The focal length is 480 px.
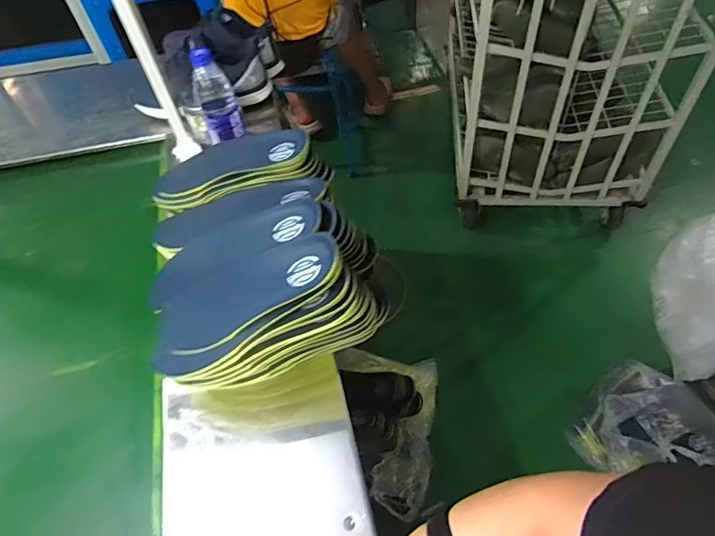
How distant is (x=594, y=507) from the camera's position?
27.4cm

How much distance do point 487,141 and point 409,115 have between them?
0.704 metres

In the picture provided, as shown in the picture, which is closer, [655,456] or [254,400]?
[254,400]

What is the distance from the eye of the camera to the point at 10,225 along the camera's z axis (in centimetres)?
92.6

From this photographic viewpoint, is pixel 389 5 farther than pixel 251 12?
Yes

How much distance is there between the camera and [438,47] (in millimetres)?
2334

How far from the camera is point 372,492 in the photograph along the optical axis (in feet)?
3.719

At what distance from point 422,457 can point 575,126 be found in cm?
104.2

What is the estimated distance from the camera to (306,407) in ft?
2.126

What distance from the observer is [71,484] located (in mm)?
636

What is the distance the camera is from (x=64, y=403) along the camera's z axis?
695mm

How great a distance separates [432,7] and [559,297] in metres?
1.518

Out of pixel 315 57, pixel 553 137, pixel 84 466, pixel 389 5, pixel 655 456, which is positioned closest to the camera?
pixel 84 466

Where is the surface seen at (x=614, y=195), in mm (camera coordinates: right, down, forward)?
(863, -243, 1547)

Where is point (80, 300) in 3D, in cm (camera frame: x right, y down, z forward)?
(-45.0, 5.4, 81.8)

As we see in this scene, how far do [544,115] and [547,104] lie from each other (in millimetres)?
35

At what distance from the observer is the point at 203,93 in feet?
2.651

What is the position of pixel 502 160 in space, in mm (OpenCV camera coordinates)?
(452, -334, 1460)

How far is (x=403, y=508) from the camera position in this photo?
1.141m

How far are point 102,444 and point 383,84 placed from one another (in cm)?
182.4

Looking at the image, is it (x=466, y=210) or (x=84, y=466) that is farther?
(x=466, y=210)

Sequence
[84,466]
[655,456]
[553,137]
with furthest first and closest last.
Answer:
[553,137]
[655,456]
[84,466]

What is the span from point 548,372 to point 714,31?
39.82 inches
